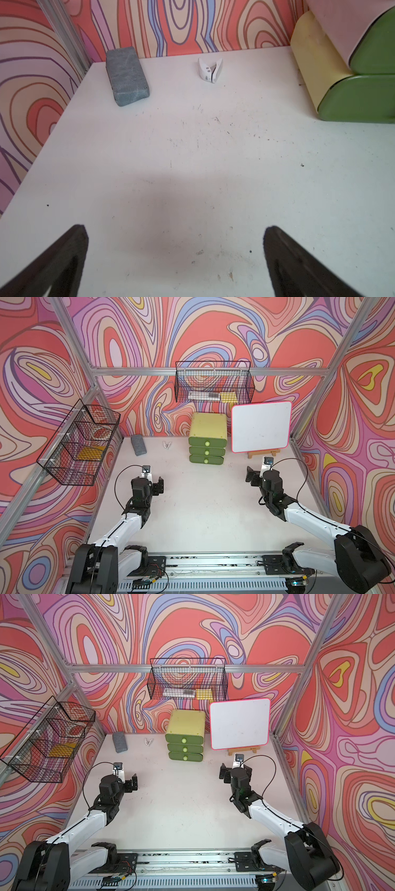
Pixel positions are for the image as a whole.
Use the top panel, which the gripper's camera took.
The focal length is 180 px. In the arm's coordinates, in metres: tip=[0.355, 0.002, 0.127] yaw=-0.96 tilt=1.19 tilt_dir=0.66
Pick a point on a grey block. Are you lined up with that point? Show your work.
Grey block: pixel (128, 76)
Spot straight below the gripper: (191, 266)
Offset right in the picture ≈ -0.114 m
Offset up in the picture ≈ 0.296 m
Picture right, in the arm's axes = (cos(yaw), sin(yaw)) = (cos(-0.96), sin(-0.96)) = (0.574, -0.819)
Picture up, in the arm's axes = (-sin(yaw), cos(yaw)) = (0.819, 0.574)
Move = offset right × picture right + offset up × picture up = -0.114 × (0.574, -0.819) + 0.296 × (0.819, 0.574) = (0.177, 0.263) m
Goal = tip + move = (0.355, 0.002) + (0.177, 0.263) = (0.532, 0.265) m
Distance to move = √(0.177² + 0.263²) = 0.317 m
Lined up (within 0.02 m)? 0.317 ≥ 0.02, so no
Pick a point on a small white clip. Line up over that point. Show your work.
Small white clip: pixel (210, 70)
Spot straight below the gripper: (191, 266)
Offset right in the picture ≈ 0.051 m
Offset up in the picture ≈ 0.296 m
Picture right, in the arm's axes = (cos(yaw), sin(yaw)) = (cos(-0.96), sin(-0.96)) = (0.574, -0.819)
Picture up, in the arm's axes = (-sin(yaw), cos(yaw)) = (0.819, 0.574)
Move = offset right × picture right + offset up × picture up = 0.051 × (0.574, -0.819) + 0.296 × (0.819, 0.574) = (0.272, 0.128) m
Goal = tip + move = (0.355, 0.002) + (0.272, 0.128) = (0.627, 0.130) m
Distance to move = √(0.272² + 0.128²) = 0.301 m
Lined up already (within 0.02 m)? 0.301 ≥ 0.02, so no
